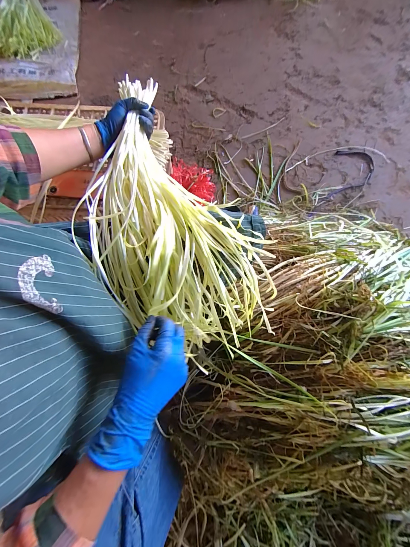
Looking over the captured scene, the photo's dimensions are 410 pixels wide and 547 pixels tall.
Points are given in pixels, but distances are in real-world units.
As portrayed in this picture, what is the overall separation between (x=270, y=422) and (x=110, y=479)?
1.090ft

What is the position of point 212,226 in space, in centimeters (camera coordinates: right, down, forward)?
(1.1, -7.7, 35.3)

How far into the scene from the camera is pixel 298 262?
1.727ft

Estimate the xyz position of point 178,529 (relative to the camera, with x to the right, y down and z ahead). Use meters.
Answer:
(-0.070, 0.638, 0.594)

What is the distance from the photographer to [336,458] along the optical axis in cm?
42.4

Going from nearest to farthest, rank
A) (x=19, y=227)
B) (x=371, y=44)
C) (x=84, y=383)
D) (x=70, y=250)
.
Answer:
1. (x=19, y=227)
2. (x=70, y=250)
3. (x=84, y=383)
4. (x=371, y=44)

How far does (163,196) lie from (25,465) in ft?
1.172

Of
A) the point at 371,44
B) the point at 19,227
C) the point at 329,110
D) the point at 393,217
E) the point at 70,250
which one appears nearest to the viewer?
the point at 19,227

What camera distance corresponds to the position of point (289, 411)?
0.434 m

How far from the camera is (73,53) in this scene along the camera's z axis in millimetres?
943

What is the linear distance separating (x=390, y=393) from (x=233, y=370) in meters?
0.287

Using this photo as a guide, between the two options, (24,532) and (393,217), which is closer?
(24,532)

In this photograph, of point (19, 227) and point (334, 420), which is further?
point (334, 420)

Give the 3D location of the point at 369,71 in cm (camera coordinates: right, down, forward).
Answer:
(74.7, -92.4, 98.6)

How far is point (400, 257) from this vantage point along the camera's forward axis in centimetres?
50.4

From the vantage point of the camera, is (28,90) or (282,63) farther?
(282,63)

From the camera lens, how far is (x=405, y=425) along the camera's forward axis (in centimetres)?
42.8

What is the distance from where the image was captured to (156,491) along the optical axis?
0.422 meters

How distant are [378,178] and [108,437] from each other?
1.138 m

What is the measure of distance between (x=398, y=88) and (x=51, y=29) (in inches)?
63.38

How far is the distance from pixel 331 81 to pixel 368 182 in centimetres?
52.9

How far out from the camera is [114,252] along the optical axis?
0.369 meters

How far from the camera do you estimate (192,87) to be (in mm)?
963
